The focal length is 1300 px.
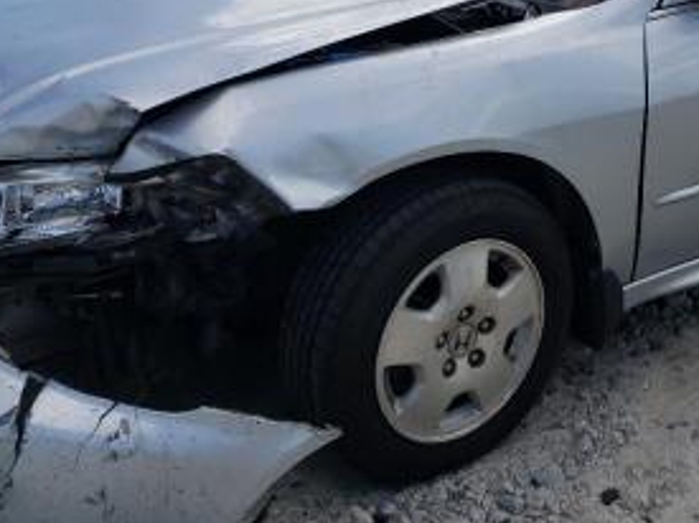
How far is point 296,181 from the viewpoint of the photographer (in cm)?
245

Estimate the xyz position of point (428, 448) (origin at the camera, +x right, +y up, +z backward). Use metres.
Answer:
(0.17, -0.40, -2.84)

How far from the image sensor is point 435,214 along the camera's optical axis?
8.52 ft

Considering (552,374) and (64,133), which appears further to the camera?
(552,374)

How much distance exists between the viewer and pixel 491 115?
2642 millimetres

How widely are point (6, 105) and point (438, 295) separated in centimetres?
93

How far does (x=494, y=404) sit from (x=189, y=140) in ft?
3.13

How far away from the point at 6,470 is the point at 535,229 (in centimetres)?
114

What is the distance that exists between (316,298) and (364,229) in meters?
0.16

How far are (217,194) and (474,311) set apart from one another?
0.64 meters

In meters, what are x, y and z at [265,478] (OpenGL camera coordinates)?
(-0.15, -0.40, -2.47)

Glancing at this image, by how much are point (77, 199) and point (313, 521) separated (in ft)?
2.85

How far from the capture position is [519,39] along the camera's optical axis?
8.97 ft

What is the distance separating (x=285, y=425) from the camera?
8.25 ft

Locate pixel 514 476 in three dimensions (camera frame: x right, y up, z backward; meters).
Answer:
(0.38, -0.48, -2.96)

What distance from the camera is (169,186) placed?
2445 mm

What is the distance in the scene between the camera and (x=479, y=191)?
2.67 metres

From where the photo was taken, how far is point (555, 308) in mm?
2899

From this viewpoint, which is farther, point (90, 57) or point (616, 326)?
point (616, 326)

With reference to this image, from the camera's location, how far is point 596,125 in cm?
279

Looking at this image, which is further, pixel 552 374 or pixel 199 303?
pixel 552 374
